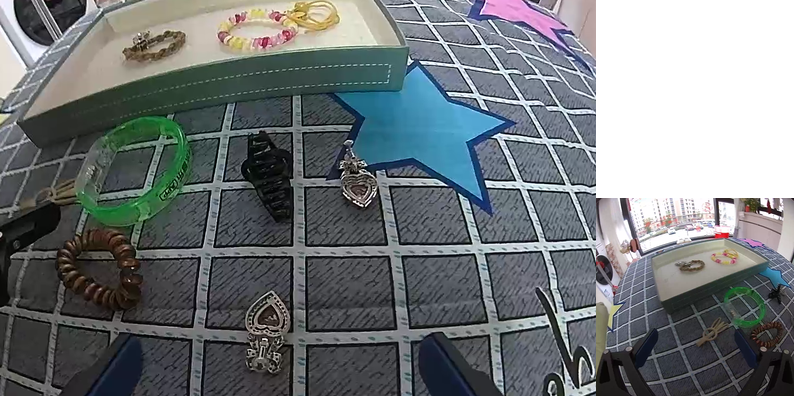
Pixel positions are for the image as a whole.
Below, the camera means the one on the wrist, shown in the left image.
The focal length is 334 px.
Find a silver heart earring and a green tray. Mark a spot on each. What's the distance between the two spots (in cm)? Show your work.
Silver heart earring: at (265, 333), depth: about 13.0 cm
Green tray: at (206, 89), depth: about 19.0 cm
Difference in the image plane: about 13.8 cm
Depth difference = 19.0 - 13.0 = 6.0 cm
Total distance = sqrt(difference in the image plane^2 + depth difference^2) = sqrt(13.8^2 + 6.0^2) = 15.0 cm
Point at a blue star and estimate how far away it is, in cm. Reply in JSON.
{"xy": [418, 128], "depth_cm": 17.6}
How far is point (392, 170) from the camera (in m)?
0.164
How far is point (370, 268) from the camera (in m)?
0.141
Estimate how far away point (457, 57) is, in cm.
21.0
